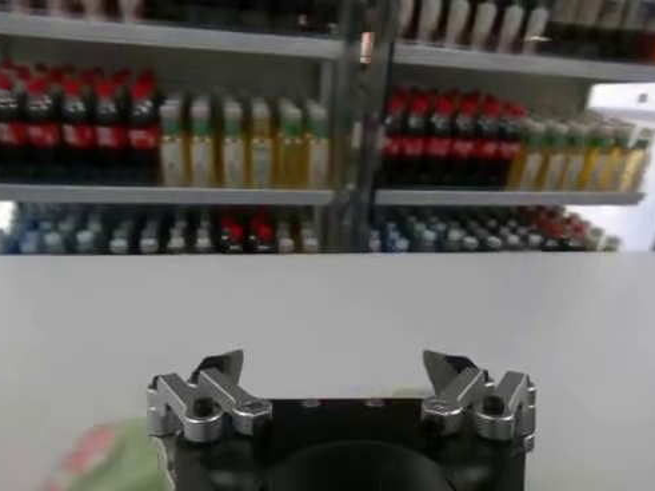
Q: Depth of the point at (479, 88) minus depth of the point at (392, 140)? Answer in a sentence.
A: Along the viewing axis, the point at (479, 88) lies beyond the point at (392, 140) by 34 centimetres.
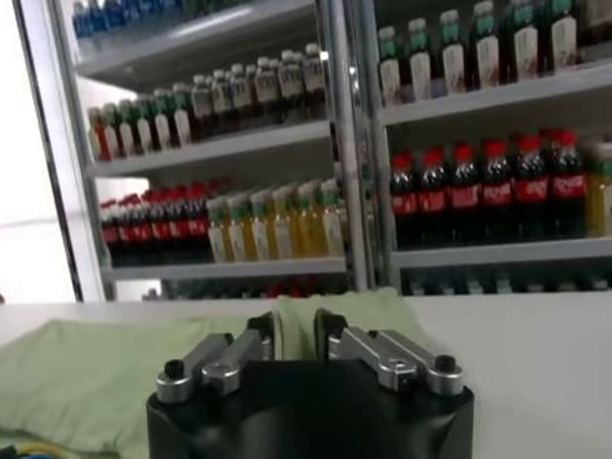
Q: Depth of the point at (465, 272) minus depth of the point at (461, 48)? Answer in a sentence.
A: Along the viewing axis, the point at (465, 272) lies beyond the point at (461, 48) by 22 centimetres.
